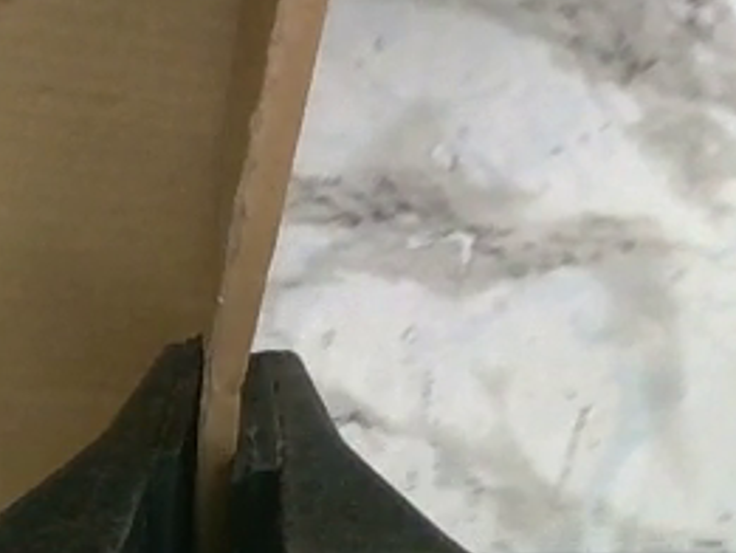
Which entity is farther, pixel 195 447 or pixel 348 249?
pixel 348 249

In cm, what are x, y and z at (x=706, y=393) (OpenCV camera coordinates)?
(7.9, 2.7, 27.0)

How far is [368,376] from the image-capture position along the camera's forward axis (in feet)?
0.775

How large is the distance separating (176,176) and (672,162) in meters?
0.140

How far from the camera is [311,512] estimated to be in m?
0.090

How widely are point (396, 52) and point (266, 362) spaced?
118 mm

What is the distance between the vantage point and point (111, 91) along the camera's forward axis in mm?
165

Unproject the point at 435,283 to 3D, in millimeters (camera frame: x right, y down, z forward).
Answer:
(14, 1, 242)

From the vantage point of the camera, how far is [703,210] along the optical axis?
269mm

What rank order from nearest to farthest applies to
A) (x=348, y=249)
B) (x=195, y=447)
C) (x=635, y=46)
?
(x=195, y=447) → (x=348, y=249) → (x=635, y=46)

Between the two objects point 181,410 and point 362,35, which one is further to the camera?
point 362,35

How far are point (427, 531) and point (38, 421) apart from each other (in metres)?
0.094

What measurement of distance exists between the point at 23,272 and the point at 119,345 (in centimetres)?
1.8

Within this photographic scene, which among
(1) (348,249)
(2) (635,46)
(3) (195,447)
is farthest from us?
(2) (635,46)

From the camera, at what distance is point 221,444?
114mm

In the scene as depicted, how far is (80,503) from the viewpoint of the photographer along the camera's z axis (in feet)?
0.296

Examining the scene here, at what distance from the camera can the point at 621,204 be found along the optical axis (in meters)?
0.260

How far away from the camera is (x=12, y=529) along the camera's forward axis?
85 mm

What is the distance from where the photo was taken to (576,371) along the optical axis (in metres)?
0.256

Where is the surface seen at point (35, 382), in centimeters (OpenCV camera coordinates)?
(-5.0, 1.6, 16.3)

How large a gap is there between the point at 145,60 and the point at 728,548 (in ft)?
0.614

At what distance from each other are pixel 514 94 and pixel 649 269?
5.3 cm
